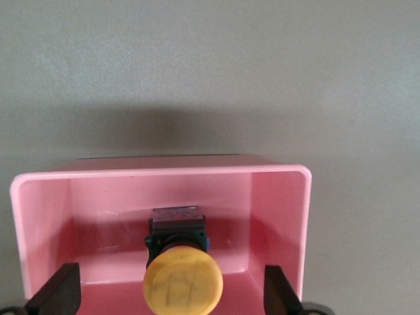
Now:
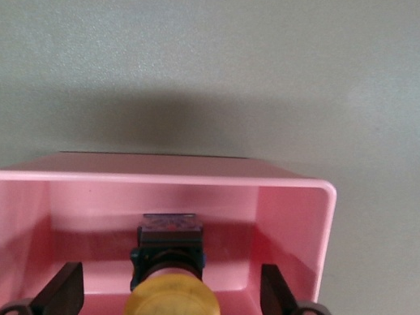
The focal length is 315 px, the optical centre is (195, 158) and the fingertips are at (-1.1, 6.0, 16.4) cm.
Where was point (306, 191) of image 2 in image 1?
[286, 174]
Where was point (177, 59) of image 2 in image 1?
[173, 74]
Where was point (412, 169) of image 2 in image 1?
[386, 155]
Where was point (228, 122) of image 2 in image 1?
[221, 124]
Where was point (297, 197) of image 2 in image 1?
[281, 183]
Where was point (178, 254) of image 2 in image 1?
[185, 236]
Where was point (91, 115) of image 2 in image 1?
[103, 126]
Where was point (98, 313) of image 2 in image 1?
[118, 298]
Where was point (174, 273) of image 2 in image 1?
[183, 248]
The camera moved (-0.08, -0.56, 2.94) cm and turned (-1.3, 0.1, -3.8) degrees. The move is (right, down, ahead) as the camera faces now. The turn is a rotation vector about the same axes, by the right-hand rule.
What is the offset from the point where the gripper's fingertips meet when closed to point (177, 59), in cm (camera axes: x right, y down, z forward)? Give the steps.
In image 1: (173, 74)
Lens distortion: small
With the camera's turn undone = (173, 74) rotated by (1.3, -0.1, 3.8) degrees = (178, 65)
Disparity in y = 65 - 59 = 6 px, too small to triangulate
Depth ≈ 17.7 cm
Right of the camera = (x - centre x) · depth / focal length = (177 - 195) · 17.7 / 315 = -1.0 cm
Down from the camera = (y - centre y) · depth / focal length = (59 - 158) · 17.7 / 315 = -5.6 cm
Offset = (right, down, depth) - fingertips = (-1.0, -5.6, 17.7) - (-1.1, 6.0, 16.4) = (0.1, -11.6, 1.3) cm
Would closing now pinch that exact spot? no
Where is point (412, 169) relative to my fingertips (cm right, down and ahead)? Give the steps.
In image 1: (386, 155)
Lens distortion: small
With the camera's turn undone = (386, 155) rotated by (1.3, -0.1, 3.8) degrees = (385, 160)
Disparity in x = 385 - 412 = -27 px
Pixels from centre = 385 - 195 = 190 px
Depth = (focal length · move right - pixels from centre · move ahead) / disparity = (315 · (-0.08) - 190 · 2.94) / (-27) = (-25.2 - 558.6) / (-27) = -583.8 / (-27) = 21.6 cm
Right of the camera = (x - centre x) · depth / focal length = (412 - 195) · 21.6 / 315 = 14.9 cm
Down from the camera = (y - centre y) · depth / focal length = (169 - 158) · 21.6 / 315 = 0.8 cm
Offset = (right, down, depth) - fingertips = (14.9, 0.8, 21.6) - (-1.1, 6.0, 16.4) = (16.0, -5.2, 5.2) cm
Would closing now pinch that exact spot? no
